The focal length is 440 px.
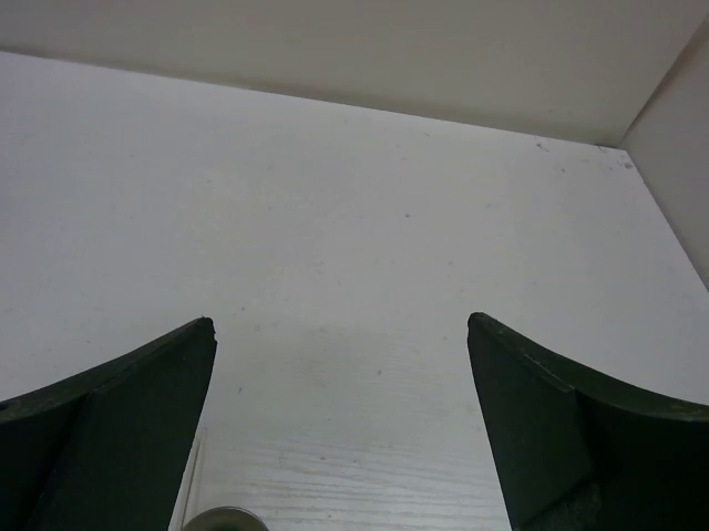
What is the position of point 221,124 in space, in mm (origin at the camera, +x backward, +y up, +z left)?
(-436, 144, 136)

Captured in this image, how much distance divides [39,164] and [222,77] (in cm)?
21.5

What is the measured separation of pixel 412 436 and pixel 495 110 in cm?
39.8

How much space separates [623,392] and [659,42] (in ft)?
1.68

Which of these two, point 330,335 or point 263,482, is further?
point 330,335

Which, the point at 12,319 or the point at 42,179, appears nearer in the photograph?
the point at 12,319

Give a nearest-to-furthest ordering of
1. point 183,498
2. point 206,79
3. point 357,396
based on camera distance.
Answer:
point 183,498
point 357,396
point 206,79

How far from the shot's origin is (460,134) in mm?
484

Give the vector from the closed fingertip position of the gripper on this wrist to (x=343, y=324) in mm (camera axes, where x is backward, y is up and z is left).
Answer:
(-152, -19, 4)

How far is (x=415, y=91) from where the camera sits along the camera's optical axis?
0.49 metres

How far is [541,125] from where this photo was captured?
518 millimetres

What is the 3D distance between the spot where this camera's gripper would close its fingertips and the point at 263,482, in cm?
13.1

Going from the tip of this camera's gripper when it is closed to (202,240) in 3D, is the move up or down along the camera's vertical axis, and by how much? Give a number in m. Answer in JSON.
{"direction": "up", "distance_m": 0.041}

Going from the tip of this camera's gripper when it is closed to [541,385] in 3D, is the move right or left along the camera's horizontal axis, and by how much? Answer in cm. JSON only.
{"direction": "right", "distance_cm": 4.3}

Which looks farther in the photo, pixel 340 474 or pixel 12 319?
pixel 12 319

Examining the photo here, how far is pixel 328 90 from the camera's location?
19.60 inches

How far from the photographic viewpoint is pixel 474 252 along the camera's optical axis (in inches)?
14.34

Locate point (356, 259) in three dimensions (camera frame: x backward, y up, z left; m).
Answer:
(-0.342, 0.007, 0.000)

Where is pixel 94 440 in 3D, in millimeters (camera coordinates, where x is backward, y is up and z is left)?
(-80, -32, 49)

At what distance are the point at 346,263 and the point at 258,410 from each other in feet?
0.43

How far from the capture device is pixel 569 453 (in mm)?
78

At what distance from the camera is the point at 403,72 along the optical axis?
1.569ft

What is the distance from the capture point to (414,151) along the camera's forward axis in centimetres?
45.1

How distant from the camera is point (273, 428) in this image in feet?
0.82

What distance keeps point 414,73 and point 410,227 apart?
0.683 feet

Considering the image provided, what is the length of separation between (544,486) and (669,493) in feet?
0.12

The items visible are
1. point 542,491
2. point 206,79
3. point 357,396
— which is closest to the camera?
point 542,491
